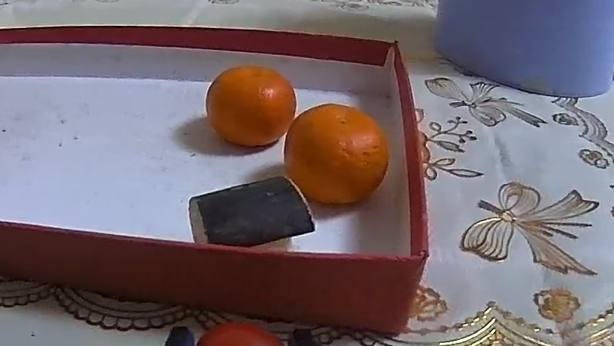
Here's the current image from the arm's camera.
<question>For the shortest reach from an image edge to the tray at [85, 163], should the arm enter from the left or right edge? Answer in JSON.</question>
<answer>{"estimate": "left"}</answer>
<question>If the arm reached for the image centre instead of the tray at [85, 163], which way would it be off from the tray at [85, 163], right or left? Answer in JSON.</question>
<answer>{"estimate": "right"}</answer>
